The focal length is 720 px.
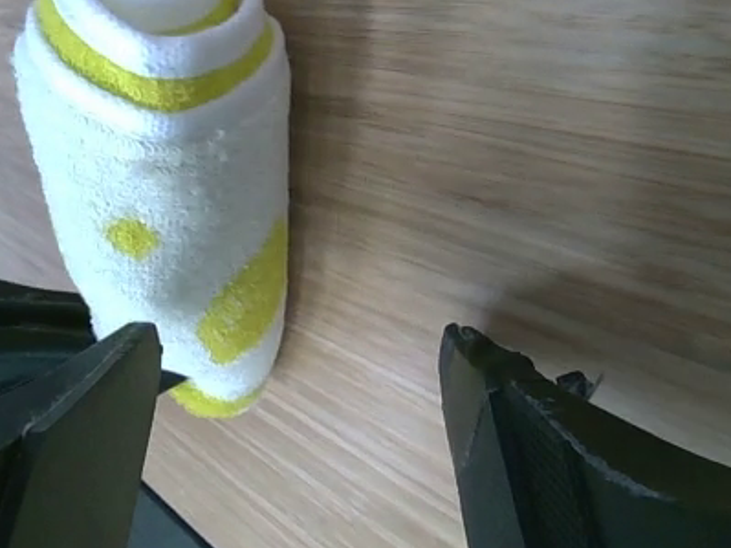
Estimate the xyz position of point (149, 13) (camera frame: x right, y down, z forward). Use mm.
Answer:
(-38, -46, 123)

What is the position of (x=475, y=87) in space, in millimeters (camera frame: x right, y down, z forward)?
(19, -33, 128)

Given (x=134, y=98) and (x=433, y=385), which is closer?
(x=134, y=98)

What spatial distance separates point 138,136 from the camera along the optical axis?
0.415 feet

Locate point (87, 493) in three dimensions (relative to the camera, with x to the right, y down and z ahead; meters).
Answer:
(-0.041, 0.032, 0.103)

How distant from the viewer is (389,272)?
0.17m

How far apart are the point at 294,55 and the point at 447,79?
0.04 meters

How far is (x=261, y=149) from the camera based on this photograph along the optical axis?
0.14 meters

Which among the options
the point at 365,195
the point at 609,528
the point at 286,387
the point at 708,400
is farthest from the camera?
the point at 286,387

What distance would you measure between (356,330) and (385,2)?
0.272ft

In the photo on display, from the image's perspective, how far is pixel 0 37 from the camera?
276mm

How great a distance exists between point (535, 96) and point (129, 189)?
76 mm

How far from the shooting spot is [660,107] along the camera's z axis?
10.7 cm

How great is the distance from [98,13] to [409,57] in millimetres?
57

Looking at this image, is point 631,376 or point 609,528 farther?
point 631,376

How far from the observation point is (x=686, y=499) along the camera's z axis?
0.220ft

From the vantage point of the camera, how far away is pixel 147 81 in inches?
4.79

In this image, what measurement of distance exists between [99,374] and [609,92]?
3.52 inches

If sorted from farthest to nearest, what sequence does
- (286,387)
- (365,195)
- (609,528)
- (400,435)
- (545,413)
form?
(286,387) > (400,435) > (365,195) > (545,413) > (609,528)

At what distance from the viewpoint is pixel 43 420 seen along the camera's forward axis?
9.0 cm

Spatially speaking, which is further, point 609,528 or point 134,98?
point 134,98

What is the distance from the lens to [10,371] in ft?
0.58

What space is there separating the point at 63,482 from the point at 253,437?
0.17 m
